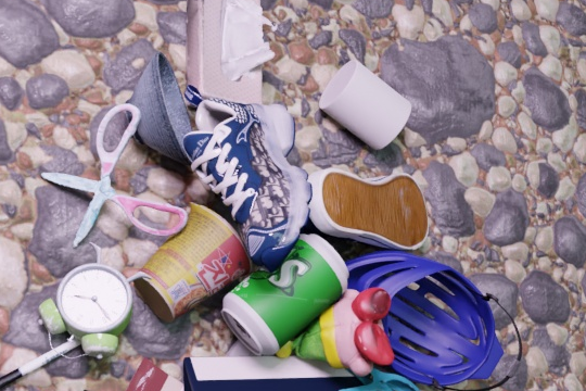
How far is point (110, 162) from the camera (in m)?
1.105
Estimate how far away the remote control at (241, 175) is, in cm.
124.6
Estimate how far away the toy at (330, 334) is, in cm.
117.4
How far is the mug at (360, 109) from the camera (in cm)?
134.4
